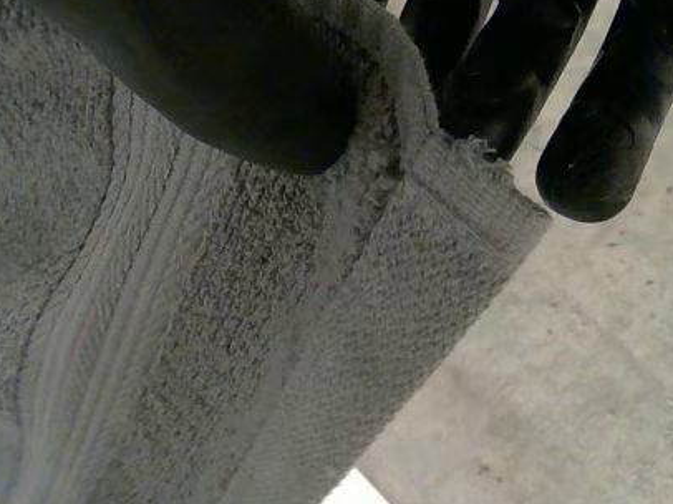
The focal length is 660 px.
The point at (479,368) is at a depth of 68.7 cm.
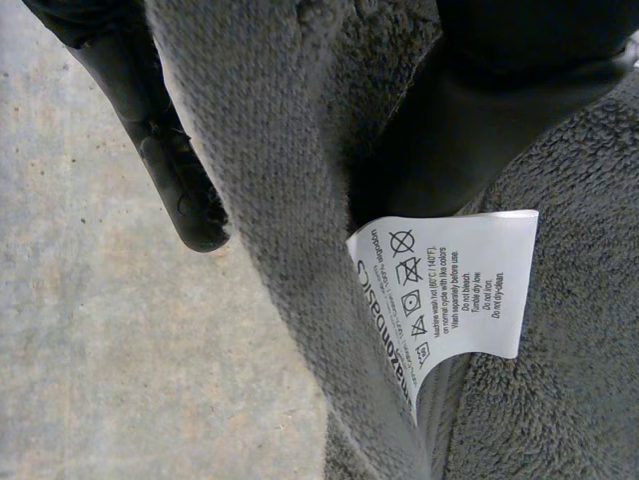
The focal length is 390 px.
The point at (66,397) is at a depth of 53.5 cm.
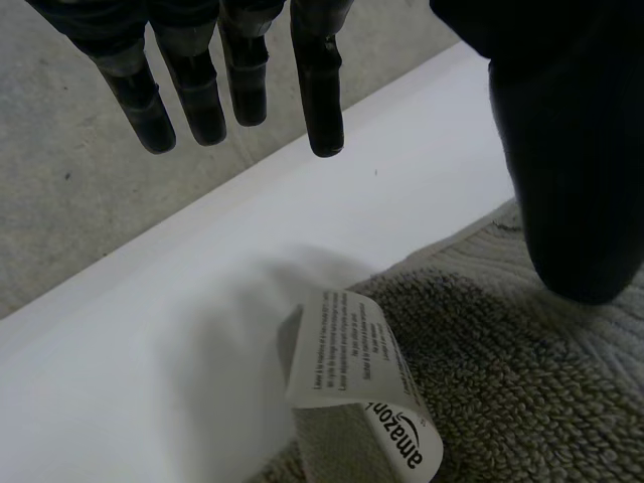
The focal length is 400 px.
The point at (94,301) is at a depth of 35.4 cm.
